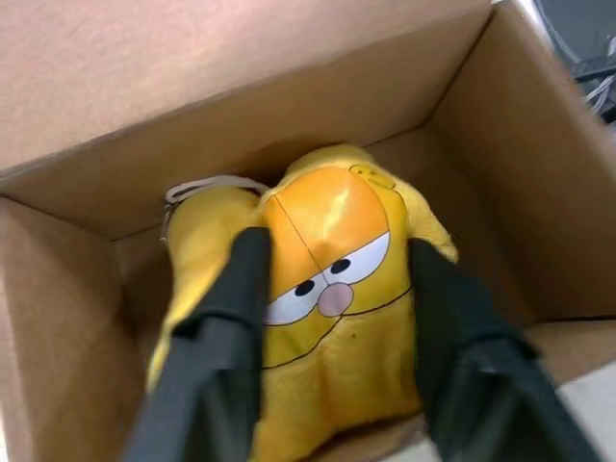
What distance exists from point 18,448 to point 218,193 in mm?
77

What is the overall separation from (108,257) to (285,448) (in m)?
0.096

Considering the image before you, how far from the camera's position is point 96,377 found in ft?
0.354

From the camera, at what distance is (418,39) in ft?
0.320

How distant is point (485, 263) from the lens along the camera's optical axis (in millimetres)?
144

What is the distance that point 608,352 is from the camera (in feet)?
0.283

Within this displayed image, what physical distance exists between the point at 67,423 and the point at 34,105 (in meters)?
0.078

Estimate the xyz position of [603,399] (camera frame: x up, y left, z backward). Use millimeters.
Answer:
(-57, -100, -126)

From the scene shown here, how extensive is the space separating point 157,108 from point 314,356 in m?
0.072

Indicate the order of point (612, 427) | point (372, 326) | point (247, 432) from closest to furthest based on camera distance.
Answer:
point (247, 432), point (372, 326), point (612, 427)

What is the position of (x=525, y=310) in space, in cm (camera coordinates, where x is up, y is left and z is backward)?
(-2.9, -8.1, -14.0)

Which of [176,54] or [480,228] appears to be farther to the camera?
[480,228]

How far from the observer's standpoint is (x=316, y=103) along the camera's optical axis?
108 millimetres

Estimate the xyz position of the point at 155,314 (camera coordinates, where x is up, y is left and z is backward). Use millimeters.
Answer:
(-31, 58, -144)

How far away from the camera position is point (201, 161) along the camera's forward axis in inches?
4.60

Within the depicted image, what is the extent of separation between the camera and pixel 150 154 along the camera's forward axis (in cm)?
10.2

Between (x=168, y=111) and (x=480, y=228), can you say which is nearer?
(x=168, y=111)

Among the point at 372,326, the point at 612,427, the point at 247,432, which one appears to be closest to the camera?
the point at 247,432

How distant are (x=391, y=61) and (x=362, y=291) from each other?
62mm

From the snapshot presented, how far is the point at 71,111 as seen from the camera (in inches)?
3.59

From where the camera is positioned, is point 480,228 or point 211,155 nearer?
point 211,155

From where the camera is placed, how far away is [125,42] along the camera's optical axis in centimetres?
9.5

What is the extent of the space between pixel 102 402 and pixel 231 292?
0.066 m
